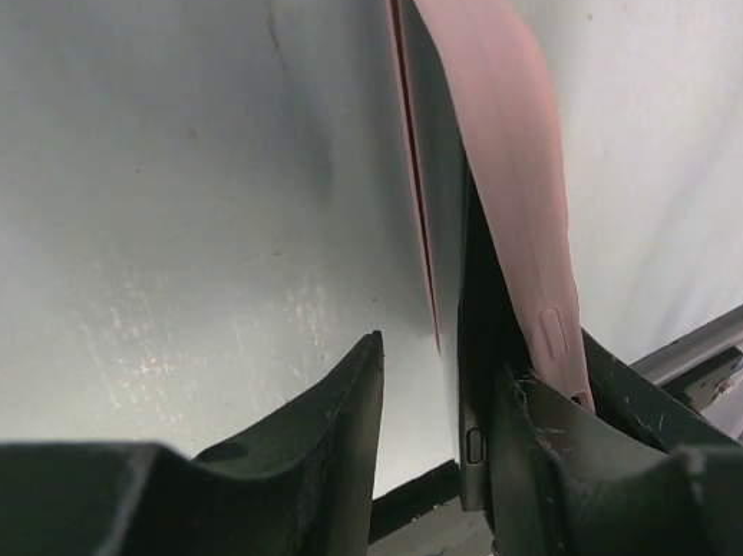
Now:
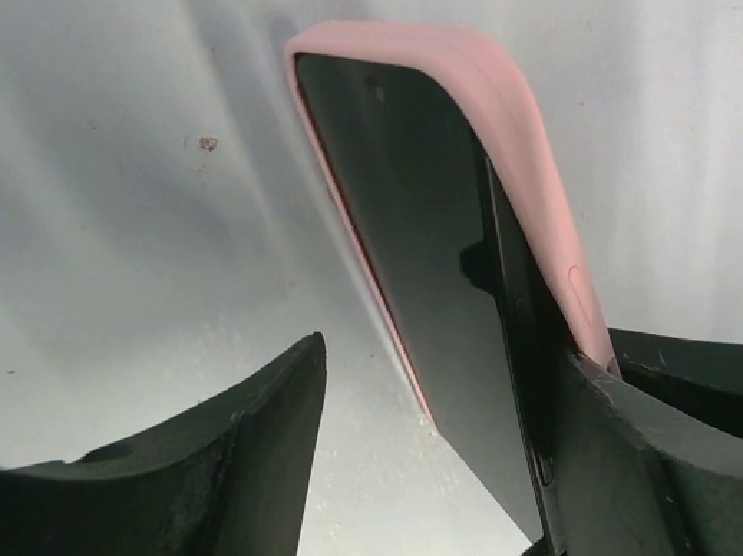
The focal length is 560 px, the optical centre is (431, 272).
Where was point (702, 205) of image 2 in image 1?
[660, 175]
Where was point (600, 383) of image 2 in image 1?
on the gripper
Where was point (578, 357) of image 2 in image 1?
on the gripper
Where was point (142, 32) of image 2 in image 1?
out of view
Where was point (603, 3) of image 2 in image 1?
out of view
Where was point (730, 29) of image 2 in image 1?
out of view
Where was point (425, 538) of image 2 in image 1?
hidden
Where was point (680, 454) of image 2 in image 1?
on the gripper
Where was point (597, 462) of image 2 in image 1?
on the gripper
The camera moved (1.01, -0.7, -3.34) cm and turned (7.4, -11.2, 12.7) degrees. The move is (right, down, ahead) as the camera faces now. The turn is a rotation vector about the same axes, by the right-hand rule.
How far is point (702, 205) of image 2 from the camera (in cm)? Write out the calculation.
In image 1: (660, 175)
Lens distortion: small
Corrected for the turn = (660, 175) rotated by (-7.4, 11.2, -12.7) degrees = (771, 177)
Disparity in x = 771 - 702 = 69 px
Pixels from centre = 771 - 431 = 340 px
Depth = (focal length · move right - pixels from centre · move ahead) / disparity = (560 · 1.01 - 340 · (-3.34)) / 69 = (565.6 - (-1135.6)) / 69 = 1701.2 / 69 = 24.7 cm
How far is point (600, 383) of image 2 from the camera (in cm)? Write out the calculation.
In image 1: it moves with the camera, so can't triangulate
Estimated depth ≈ 10.4 cm
